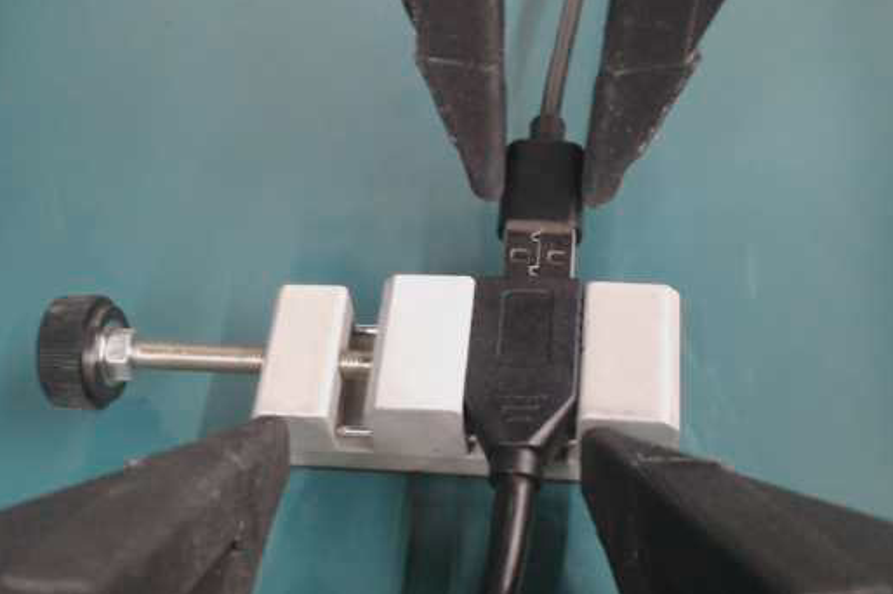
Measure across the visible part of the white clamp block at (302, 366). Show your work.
Actual size ≈ 1.2 cm
Opposite edges: (264, 361), (338, 372)
Apparent size = sqrt((338 - 264)^2 + (372 - 361)^2) = 75 px
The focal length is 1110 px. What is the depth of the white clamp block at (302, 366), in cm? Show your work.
Depth = focal length * actual size / apparent size = 1110 * 1.2 / 75 = 17.8 cm
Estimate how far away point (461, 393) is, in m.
0.166
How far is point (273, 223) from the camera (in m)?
0.215
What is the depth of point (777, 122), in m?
0.217
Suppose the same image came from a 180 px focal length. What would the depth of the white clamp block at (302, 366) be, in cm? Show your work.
Depth = focal length * actual size / apparent size = 180 * 1.2 / 75 = 2.9 cm
